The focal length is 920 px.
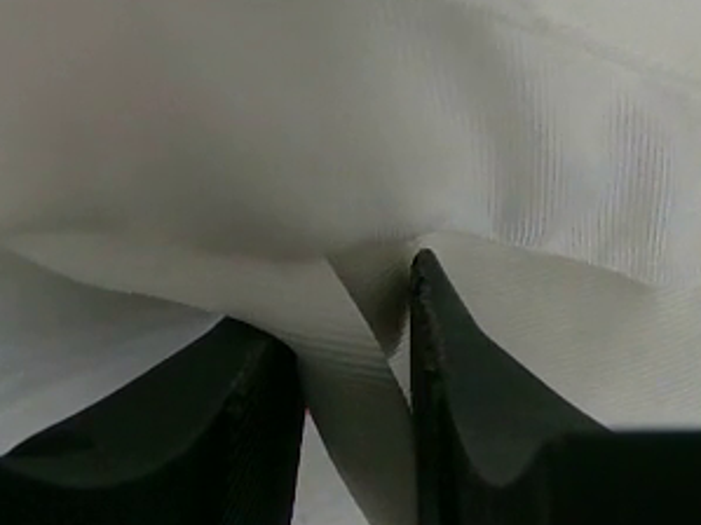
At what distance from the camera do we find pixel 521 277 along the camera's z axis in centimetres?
17.3

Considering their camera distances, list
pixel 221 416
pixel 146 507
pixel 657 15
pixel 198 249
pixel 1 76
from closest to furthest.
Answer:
1. pixel 146 507
2. pixel 221 416
3. pixel 1 76
4. pixel 198 249
5. pixel 657 15

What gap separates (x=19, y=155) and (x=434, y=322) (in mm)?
58

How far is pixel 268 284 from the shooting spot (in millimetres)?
128

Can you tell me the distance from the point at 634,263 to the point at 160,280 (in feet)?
0.318

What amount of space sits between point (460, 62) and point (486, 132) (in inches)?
0.56

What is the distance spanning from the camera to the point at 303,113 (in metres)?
0.135

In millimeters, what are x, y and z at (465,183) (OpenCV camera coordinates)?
(20, -13, 156)

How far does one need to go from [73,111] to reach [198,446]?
6.2 cm

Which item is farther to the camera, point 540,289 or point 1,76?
point 540,289

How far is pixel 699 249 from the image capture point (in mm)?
191

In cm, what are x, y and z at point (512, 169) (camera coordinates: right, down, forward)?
(2.8, -1.6, 15.9)

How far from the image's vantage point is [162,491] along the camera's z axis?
6.4 centimetres

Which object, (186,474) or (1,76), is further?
(1,76)

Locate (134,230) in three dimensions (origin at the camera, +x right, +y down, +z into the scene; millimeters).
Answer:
(-31, -5, 133)

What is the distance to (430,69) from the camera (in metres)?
0.142

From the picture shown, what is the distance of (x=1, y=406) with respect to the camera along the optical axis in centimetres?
14.3

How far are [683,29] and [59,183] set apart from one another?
4.42 inches

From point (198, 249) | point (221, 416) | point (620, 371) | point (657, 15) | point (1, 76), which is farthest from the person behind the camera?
point (620, 371)

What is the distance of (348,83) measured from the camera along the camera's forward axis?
0.448 ft

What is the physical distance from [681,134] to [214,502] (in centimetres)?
12.7

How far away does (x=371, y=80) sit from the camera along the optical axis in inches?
5.44
